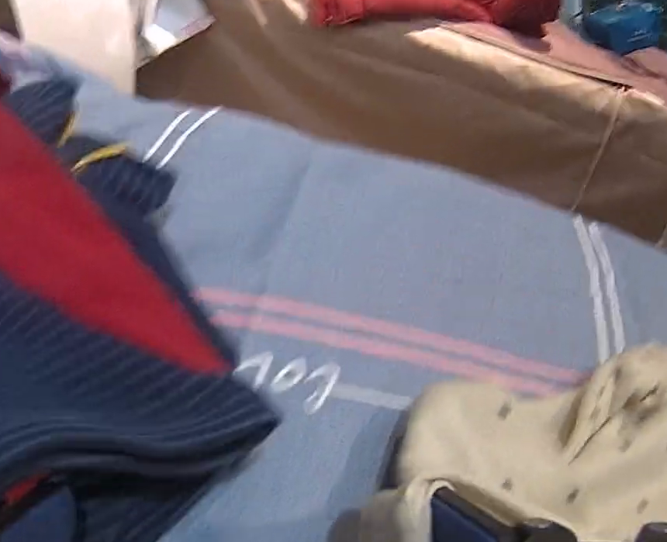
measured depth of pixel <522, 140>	1002 millimeters.
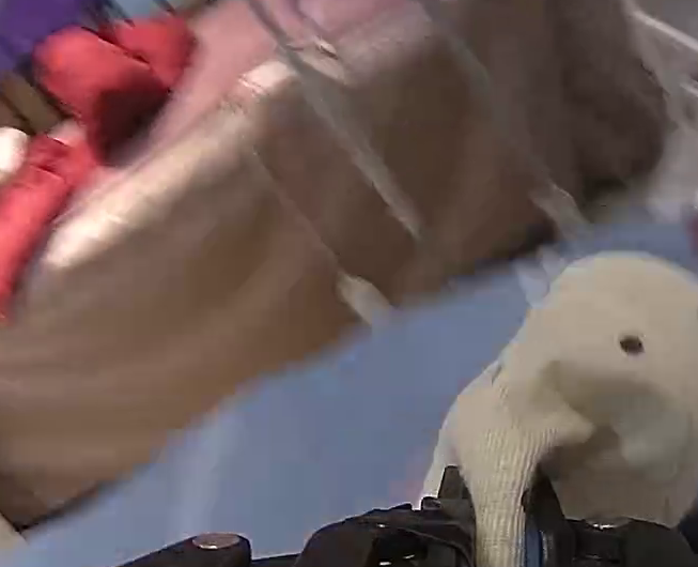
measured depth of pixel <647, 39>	874 millimeters.
